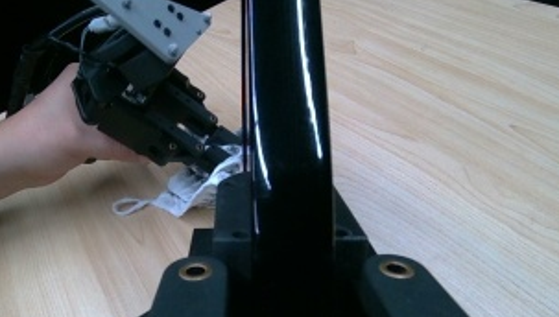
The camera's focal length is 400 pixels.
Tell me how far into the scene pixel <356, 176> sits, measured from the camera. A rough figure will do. 326 mm
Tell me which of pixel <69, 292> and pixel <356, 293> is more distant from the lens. pixel <69, 292>
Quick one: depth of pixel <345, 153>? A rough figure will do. 345 mm
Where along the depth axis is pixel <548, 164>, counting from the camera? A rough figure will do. 309 mm
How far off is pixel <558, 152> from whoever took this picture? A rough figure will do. 316 mm
